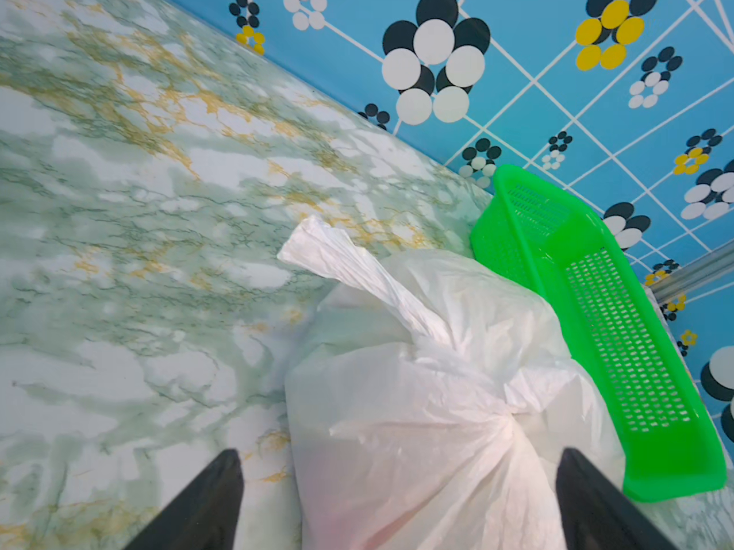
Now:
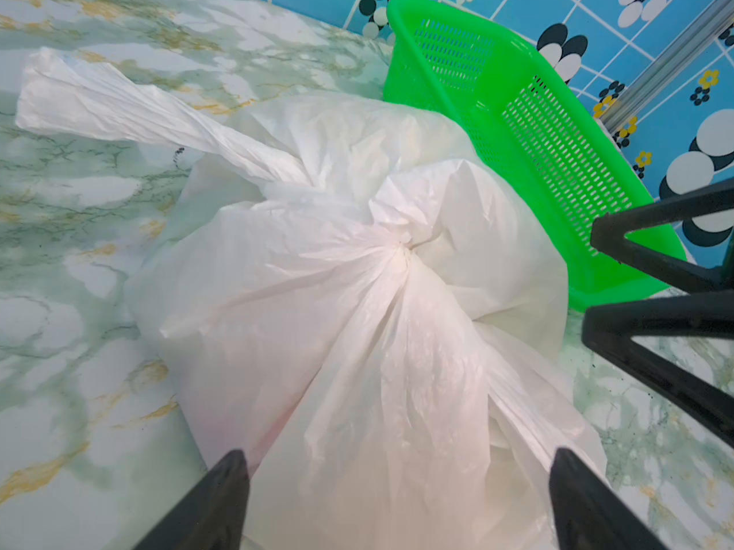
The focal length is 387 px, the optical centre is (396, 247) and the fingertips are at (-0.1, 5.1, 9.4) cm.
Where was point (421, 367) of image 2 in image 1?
[513, 524]
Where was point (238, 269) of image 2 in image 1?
[402, 406]
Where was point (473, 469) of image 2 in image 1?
out of view
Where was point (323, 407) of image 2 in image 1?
[434, 532]
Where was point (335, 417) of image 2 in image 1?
[441, 543]
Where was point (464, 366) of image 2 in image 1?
[545, 534]
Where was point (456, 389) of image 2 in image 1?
out of view
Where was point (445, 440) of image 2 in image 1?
out of view
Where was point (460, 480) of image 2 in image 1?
out of view
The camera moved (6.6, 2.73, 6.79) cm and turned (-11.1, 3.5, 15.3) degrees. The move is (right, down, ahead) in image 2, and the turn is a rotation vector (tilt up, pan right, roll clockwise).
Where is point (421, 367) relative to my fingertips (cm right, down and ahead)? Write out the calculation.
In image 1: (513, 524)
Lens distortion: small
Corrected for the turn = (513, 524) rotated by (11.1, -3.5, -15.3) degrees = (529, 389)
Shift in x = 529 - 421 = 108 px
Pixels from centre = 529 - 396 = 133 px
Depth = (focal length * move right - pixels from centre * move ahead) / shift = (387 * 6.6 - 133 * 6.79) / 108 = (2554.2 - 903.07) / 108 = 1651.13 / 108 = 15.3 cm
Right of the camera ≈ 1.0 cm
Down from the camera ≈ 4.5 cm
Offset = (right, down, depth) - fingertips = (1.0, 4.5, 15.3) - (-0.1, 5.1, 9.4) = (1.1, -0.6, 5.9) cm
Between the fingers? no
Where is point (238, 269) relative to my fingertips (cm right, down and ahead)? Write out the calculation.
In image 1: (402, 406)
Lens distortion: small
Corrected for the turn = (402, 406) rotated by (11.1, -3.5, -15.3) degrees = (409, 321)
Shift in x = 409 - 238 = 171 px
Pixels from centre = 409 - 396 = 13 px
Depth = (focal length * move right - pixels from centre * move ahead) / shift = (387 * 6.6 - 13 * 6.79) / 171 = (2554.2 - 88.27) / 171 = 2465.93 / 171 = 14.4 cm
Right of the camera = (x - centre x) * depth / focal length = (238 - 396) * 14.4 / 387 = -5.9 cm
Down from the camera = (y - centre y) * depth / focal length = (269 - 247) * 14.4 / 387 = 0.8 cm
Offset = (right, down, depth) - fingertips = (-5.9, 0.8, 14.4) - (-0.1, 5.1, 9.4) = (-5.8, -4.3, 5.0) cm
Between the fingers? no
